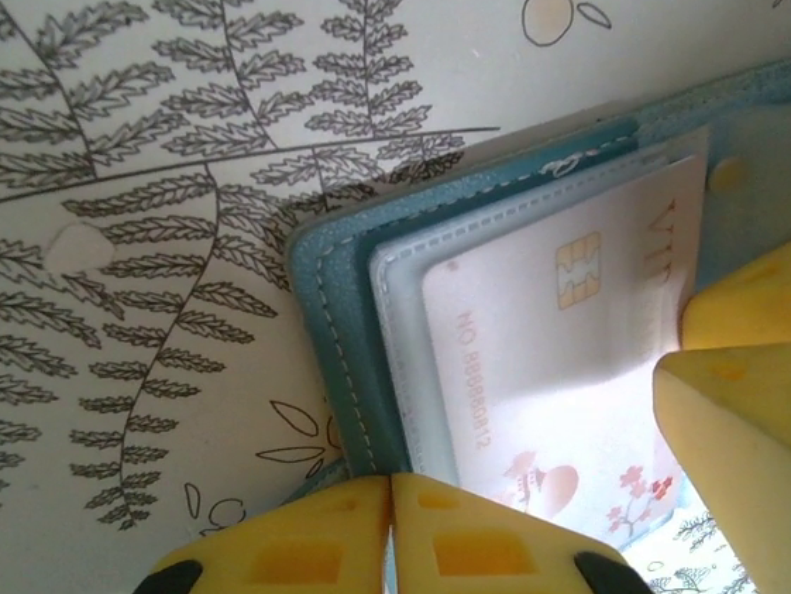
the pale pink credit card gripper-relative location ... 2.7 centimeters to the right; 3.0 centimeters up; 0.9 centimeters forward
